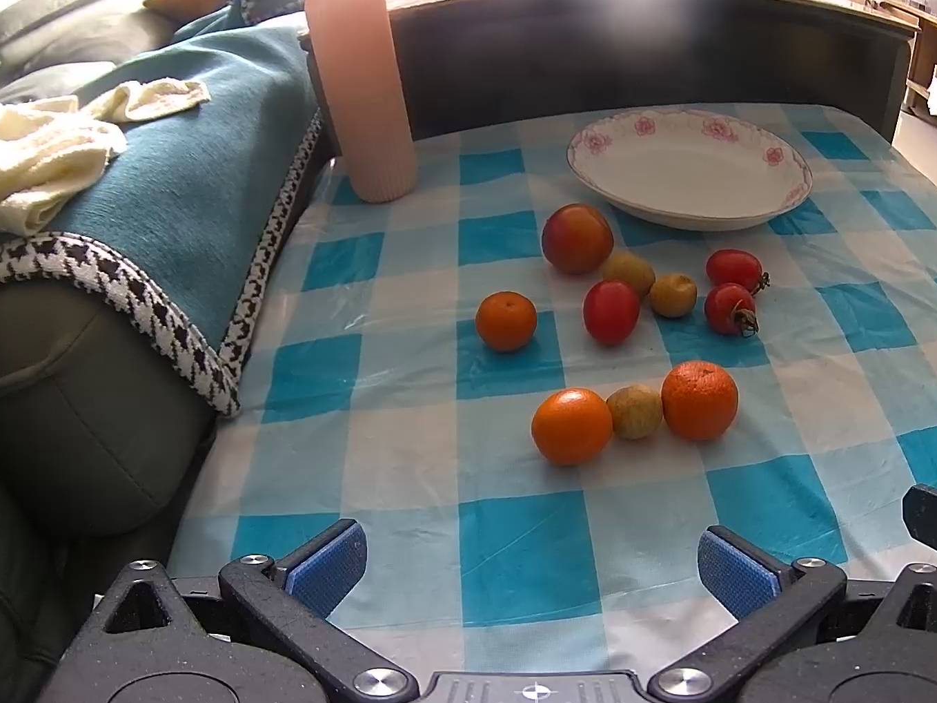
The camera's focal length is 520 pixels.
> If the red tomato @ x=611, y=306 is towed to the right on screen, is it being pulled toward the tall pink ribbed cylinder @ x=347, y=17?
no
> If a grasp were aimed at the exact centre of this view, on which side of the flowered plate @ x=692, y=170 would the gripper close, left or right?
left
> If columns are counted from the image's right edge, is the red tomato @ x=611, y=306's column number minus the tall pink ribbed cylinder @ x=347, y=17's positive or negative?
negative
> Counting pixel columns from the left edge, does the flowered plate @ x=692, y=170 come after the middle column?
yes
